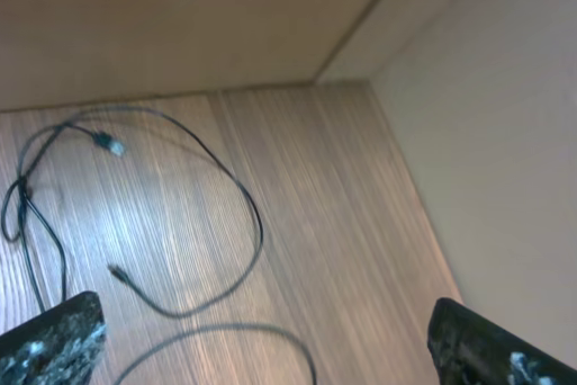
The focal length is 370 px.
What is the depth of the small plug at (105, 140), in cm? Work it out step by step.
Real size ~ 3.6 cm
Opposite edges: (95, 135), (124, 151)
Size in pixels = sqrt((124 - 95)**2 + (151 - 135)**2) = 33 px
Distance from the camera = focal length * real size / size in pixels = 370 * 3.6 / 33 = 40.4 cm
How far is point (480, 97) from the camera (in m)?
0.447
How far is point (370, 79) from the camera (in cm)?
59.2
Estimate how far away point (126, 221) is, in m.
0.395
